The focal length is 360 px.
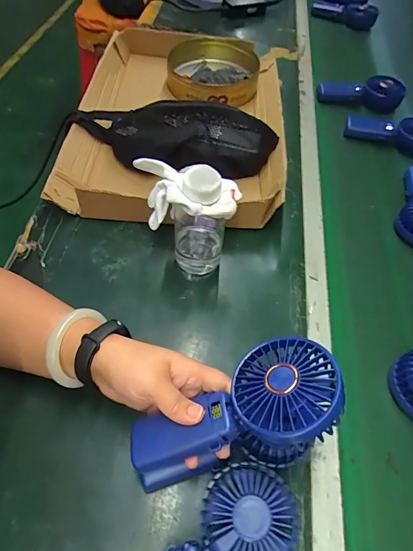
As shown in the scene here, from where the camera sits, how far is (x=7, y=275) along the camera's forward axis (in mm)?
389

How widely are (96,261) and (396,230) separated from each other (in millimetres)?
468

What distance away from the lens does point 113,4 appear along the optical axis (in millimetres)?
1236

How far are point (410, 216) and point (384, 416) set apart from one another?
1.049 ft

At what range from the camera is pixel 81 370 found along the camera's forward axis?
33.3 centimetres

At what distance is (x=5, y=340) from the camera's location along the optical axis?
352 mm

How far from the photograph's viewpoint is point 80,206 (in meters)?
0.53

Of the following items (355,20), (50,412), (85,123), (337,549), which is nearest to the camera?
(337,549)

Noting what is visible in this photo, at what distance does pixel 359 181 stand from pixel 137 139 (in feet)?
1.33

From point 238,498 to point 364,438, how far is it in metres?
0.18

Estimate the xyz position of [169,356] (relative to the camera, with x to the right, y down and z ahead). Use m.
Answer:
(-0.033, 0.071, 0.318)

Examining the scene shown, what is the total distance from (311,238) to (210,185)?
0.790ft

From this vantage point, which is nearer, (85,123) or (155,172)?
(155,172)

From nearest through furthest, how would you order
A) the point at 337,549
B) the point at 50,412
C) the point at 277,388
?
the point at 277,388, the point at 337,549, the point at 50,412

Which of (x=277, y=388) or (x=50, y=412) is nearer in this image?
(x=277, y=388)

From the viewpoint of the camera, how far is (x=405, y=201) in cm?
61.6

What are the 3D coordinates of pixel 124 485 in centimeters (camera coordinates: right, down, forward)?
(-8.0, 20.5, 35.5)

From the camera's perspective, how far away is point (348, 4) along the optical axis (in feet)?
3.17

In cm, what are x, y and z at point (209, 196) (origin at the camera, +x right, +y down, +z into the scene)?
(0.4, -8.4, 38.9)

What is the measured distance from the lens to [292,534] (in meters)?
0.30

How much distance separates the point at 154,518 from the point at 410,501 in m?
0.26

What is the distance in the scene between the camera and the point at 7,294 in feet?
1.21

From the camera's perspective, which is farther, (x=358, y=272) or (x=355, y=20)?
(x=355, y=20)
